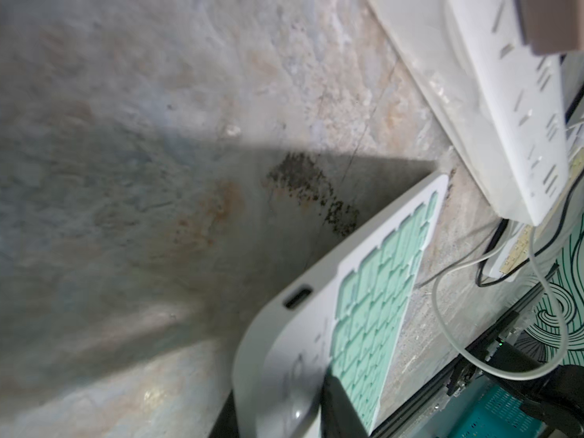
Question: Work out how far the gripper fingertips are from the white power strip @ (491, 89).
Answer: 128 millimetres in a straight line.

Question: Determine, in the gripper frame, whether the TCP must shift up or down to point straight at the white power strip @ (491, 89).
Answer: It's up.

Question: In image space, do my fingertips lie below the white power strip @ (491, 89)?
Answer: Yes.

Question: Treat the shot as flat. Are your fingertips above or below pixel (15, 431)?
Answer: The fingertips appear above pixel (15, 431) in the shot.

